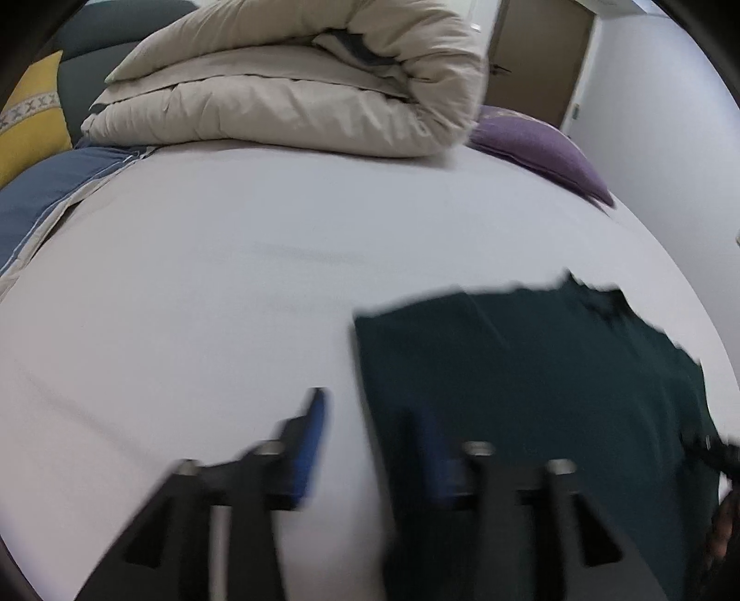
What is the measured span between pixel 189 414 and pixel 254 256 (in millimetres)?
131

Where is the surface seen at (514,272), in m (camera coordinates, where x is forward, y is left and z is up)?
(0.249, -0.140, 0.028)

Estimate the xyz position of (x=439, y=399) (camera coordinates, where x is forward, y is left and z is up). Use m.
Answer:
(0.142, -0.037, -0.053)

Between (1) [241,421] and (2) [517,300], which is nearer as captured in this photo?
(1) [241,421]

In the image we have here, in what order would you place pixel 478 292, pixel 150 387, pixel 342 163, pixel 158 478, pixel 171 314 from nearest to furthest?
pixel 158 478 < pixel 150 387 < pixel 171 314 < pixel 478 292 < pixel 342 163

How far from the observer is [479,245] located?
0.27 m

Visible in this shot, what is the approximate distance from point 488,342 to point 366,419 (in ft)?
0.30

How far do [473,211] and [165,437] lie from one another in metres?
0.36

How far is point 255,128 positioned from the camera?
35.4 centimetres

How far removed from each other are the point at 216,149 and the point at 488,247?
0.44 m

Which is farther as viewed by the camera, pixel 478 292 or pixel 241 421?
pixel 478 292

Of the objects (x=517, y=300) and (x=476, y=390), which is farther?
(x=517, y=300)

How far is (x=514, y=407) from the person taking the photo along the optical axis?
14.0 centimetres

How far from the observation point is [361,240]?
241 millimetres

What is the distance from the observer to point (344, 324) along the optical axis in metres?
0.18

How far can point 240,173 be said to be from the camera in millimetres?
309

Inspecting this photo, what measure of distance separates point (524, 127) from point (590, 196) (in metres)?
0.24

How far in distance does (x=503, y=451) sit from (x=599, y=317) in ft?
0.64

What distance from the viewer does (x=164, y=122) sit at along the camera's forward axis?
1.094 feet

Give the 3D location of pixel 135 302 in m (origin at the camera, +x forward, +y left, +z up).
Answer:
(0.161, 0.180, 0.002)

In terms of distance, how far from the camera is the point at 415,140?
1.161 ft

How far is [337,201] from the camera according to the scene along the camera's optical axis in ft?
0.92

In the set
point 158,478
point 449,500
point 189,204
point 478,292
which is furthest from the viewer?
point 189,204
